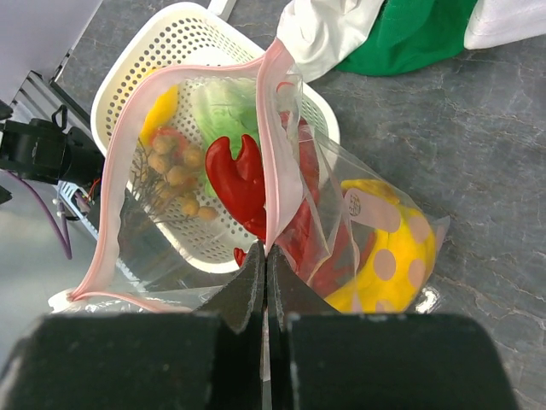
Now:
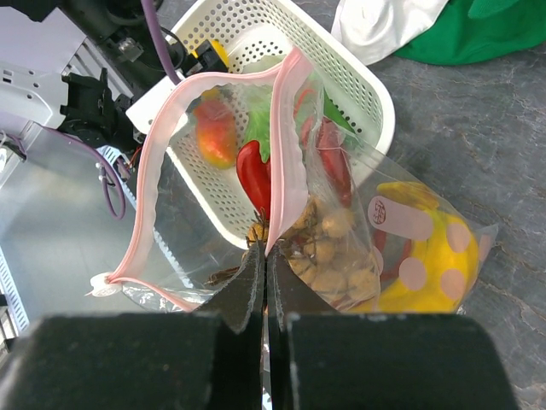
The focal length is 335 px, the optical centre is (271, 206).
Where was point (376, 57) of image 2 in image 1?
[318, 73]
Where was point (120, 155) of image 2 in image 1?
[78, 188]
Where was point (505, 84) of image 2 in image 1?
[437, 89]
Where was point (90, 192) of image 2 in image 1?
[49, 230]
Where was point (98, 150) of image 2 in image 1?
[54, 186]
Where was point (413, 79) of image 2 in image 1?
[355, 91]
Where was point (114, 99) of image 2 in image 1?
[66, 132]
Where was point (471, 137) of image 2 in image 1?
[413, 141]
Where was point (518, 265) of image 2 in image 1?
[467, 256]
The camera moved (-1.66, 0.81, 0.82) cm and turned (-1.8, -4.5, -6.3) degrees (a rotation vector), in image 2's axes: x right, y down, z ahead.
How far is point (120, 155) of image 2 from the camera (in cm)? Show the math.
In image 1: (78, 188)
Lens distortion: small
Corrected for the turn = (78, 188) rotated by (1.8, 4.5, 6.3) degrees = (115, 159)
Disparity in x = 115 − 120 = -5 px, too small to triangulate
Depth ≈ 61.5 cm
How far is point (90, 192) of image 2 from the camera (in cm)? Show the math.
In image 1: (49, 230)
Lens distortion: small
Corrected for the turn = (49, 230) rotated by (1.8, 4.5, 6.3) degrees = (84, 197)
Disparity in x = 84 − 90 = -6 px, too small to triangulate
Depth ≈ 63.6 cm
